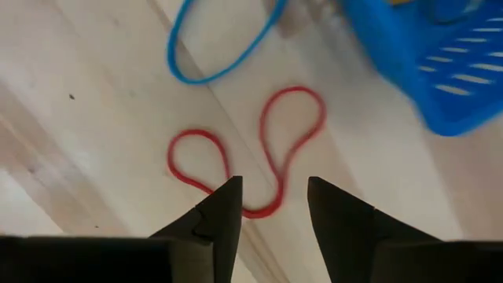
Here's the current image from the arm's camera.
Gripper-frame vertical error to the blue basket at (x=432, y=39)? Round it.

The gripper's vertical error to the blue basket at (x=432, y=39), expressed in its own frame, is 6 cm up.

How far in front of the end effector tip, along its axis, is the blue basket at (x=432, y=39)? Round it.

The approach depth from the fingertips to the blue basket at (x=432, y=39) is about 3 cm.

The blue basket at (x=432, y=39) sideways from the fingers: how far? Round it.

The left/right gap between the gripper fingers and the blue basket at (x=432, y=39) measures 8 cm right.

